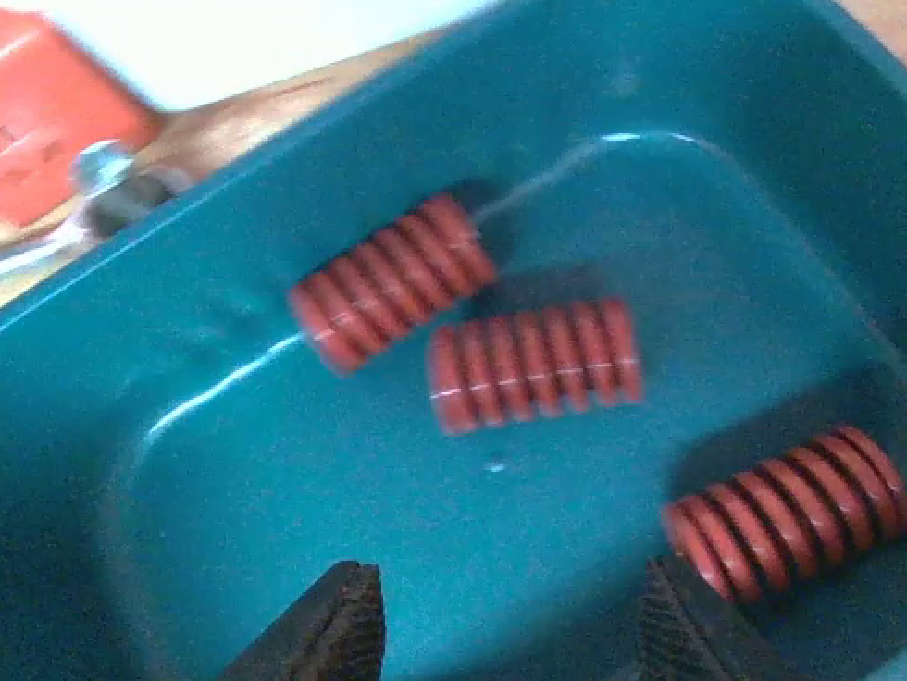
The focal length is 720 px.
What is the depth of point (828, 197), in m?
0.19
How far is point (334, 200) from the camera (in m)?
0.19
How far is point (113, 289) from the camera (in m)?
0.17
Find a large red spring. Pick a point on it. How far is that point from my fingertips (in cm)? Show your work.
Where the fingertips would meet: at (513, 592), depth ≈ 9.6 cm
Large red spring: at (761, 532), depth ≈ 16.6 cm
Forward = object depth - fingertip depth = 16.6 - 9.6 = 7.0 cm
Right of the fingertips ≈ 5.8 cm
Down from the fingertips ≈ 1.0 cm
Distance = √(forward² + right² + down²) = √(7.0² + 5.8² + 1.0²) = 9.1 cm
